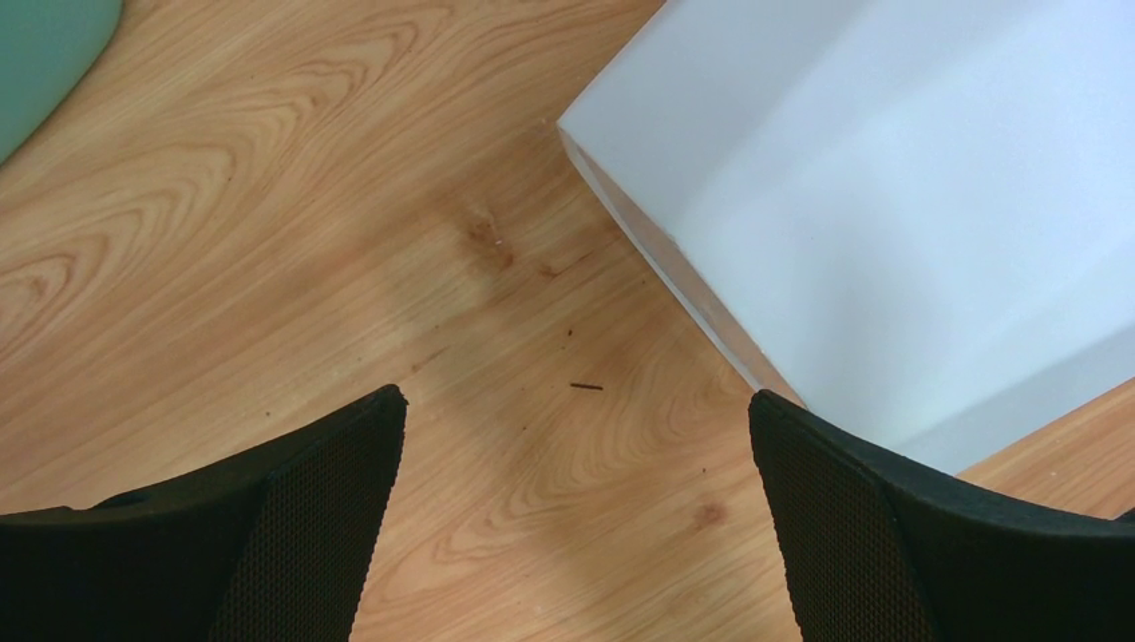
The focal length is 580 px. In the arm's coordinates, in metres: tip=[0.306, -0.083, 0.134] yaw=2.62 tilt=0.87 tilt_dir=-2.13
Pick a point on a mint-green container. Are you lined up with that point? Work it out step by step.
Mint-green container: pixel (56, 32)
Spot straight below the gripper: (564, 364)
Gap right in the image ≈ -0.201 m
Gap up in the image ≈ 0.128 m
Image right, in the arm's axes = (cos(yaw), sin(yaw)) = (cos(2.62), sin(2.62)) = (-0.867, 0.498)
Image up, in the arm's axes = (-sin(yaw), cos(yaw)) = (-0.498, -0.867)
Move = gap right · image right + gap up · image up = -0.201 · (-0.867, 0.498) + 0.128 · (-0.498, -0.867) = (0.111, -0.211) m
Target = tip + move = (0.306, -0.083) + (0.111, -0.211) = (0.417, -0.294) m
Length of the move = √(0.111² + (-0.211)²) = 0.238 m
Lined up (within 0.02 m)? 0.238 ≥ 0.02, so no
